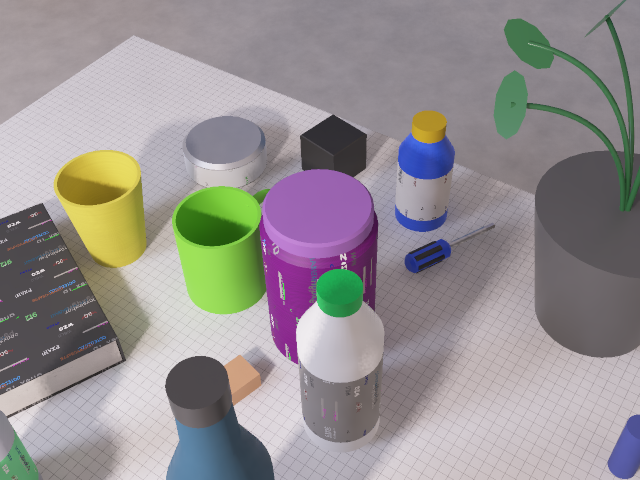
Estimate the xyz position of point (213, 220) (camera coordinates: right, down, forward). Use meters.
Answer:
(-0.096, -0.017, 0.712)

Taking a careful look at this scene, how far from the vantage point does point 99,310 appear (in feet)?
2.178

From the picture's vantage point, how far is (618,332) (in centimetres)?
61.9

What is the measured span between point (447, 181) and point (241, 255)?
206 mm

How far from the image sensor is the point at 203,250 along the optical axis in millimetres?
639

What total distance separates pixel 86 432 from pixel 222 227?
212 mm

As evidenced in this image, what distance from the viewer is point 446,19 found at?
7.358 feet

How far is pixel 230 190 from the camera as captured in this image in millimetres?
685

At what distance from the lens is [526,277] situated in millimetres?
718

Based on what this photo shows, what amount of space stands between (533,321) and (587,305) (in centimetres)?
8.8

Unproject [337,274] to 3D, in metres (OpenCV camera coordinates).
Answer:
(0.011, 0.022, 0.515)

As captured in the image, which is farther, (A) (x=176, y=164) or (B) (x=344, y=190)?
(A) (x=176, y=164)

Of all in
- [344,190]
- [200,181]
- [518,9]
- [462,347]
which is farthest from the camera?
[518,9]

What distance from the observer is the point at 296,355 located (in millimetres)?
644

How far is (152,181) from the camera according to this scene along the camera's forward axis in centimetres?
82.0

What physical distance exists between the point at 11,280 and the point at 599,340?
1.628 ft

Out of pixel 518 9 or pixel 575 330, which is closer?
pixel 575 330
